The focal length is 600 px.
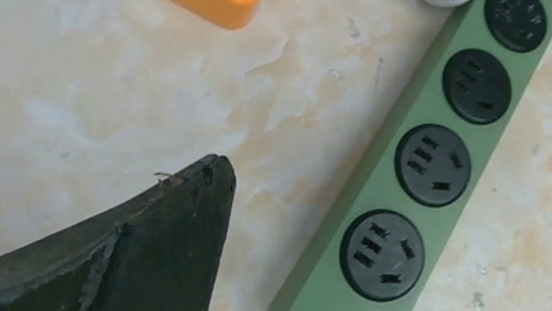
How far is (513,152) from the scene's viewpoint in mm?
298

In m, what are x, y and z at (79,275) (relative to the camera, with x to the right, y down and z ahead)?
(-0.026, 0.016, 0.090)

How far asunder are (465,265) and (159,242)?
0.21 metres

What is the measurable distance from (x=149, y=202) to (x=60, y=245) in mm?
22

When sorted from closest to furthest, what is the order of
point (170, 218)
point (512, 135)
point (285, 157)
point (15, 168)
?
point (170, 218)
point (15, 168)
point (285, 157)
point (512, 135)

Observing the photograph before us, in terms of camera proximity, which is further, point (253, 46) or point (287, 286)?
point (253, 46)

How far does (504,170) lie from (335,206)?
9.6 cm

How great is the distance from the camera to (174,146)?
0.874ft

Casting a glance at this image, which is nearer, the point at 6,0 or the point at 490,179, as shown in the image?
the point at 6,0

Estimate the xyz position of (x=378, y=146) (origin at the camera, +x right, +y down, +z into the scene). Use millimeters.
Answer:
(45, -4, 264)

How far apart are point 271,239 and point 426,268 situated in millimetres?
67

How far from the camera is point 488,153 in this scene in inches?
10.42

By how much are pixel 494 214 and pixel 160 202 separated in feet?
0.71

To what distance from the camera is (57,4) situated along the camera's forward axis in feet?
0.87

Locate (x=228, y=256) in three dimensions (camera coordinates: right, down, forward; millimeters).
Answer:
(-18, 41, 265)

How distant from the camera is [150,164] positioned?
26.4 cm

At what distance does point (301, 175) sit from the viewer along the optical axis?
0.28 m

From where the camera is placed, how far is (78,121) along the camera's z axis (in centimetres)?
26.1

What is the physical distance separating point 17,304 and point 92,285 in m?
0.02

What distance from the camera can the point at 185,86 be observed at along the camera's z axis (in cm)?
27.0

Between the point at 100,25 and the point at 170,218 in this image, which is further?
the point at 100,25

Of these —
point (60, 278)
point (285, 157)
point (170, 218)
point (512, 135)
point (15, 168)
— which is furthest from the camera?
point (512, 135)

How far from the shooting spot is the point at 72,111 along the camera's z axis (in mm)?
261
